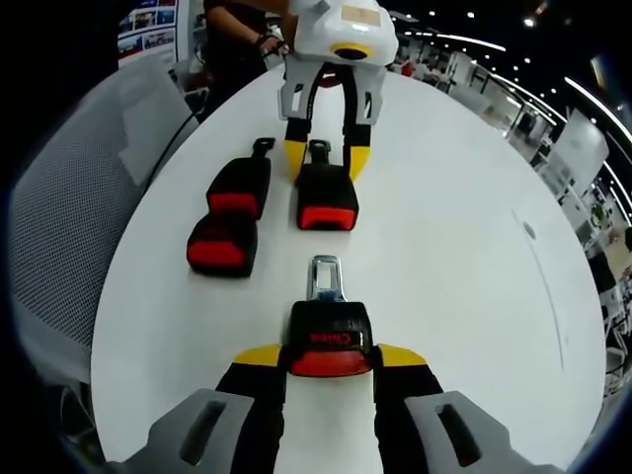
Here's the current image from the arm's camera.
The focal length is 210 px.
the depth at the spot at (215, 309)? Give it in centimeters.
about 13.9 cm

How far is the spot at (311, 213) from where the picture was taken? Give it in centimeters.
about 17.3 cm

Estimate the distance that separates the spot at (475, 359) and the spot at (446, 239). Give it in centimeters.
about 13.3 cm

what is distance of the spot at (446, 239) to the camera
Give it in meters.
about 0.205 m

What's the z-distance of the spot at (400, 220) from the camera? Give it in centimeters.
about 21.1 cm

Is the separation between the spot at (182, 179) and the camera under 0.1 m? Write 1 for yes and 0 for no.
0

